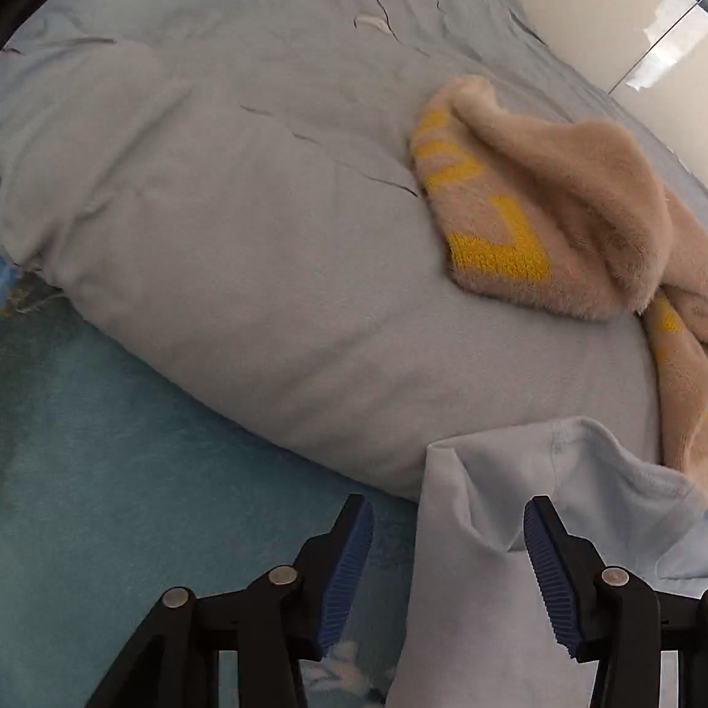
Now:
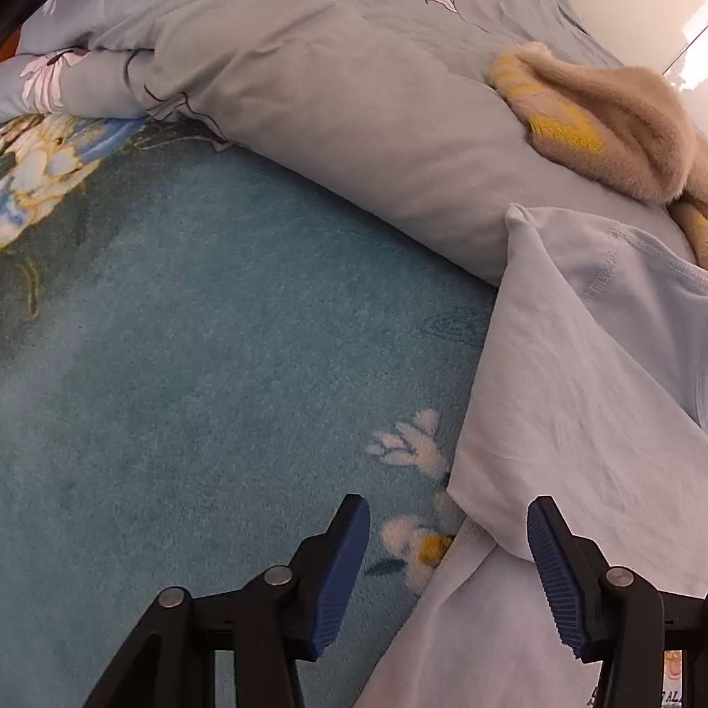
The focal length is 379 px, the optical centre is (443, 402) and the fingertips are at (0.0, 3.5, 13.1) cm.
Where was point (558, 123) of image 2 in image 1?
[489, 245]
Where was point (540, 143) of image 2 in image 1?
[463, 278]
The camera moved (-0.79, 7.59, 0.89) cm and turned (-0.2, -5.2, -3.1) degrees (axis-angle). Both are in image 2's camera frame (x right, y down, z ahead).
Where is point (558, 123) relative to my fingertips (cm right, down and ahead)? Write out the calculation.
Match in image 1: (489, 245)
Lens distortion: too large to triangulate
Depth ~ 16.9 cm
Right of the camera ~ 6.7 cm
Down from the camera ~ -16.3 cm
From the fingertips = (right, down, depth) - fingertips = (6.7, -16.3, 16.9) - (0.0, 3.5, 13.1) = (6.7, -19.8, 3.8) cm
If I closed now, would that point be between the fingertips? no
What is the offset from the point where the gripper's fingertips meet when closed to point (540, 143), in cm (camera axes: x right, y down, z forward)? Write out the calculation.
Match in image 1: (463, 278)
Lens distortion: too large to triangulate
Depth ~ 16.7 cm
Right of the camera ~ 5.3 cm
Down from the camera ~ -14.2 cm
From the fingertips = (right, down, depth) - fingertips = (5.3, -14.2, 16.7) - (0.0, 3.5, 13.1) = (5.3, -17.7, 3.6) cm
If I closed now, would that point be between the fingertips? no
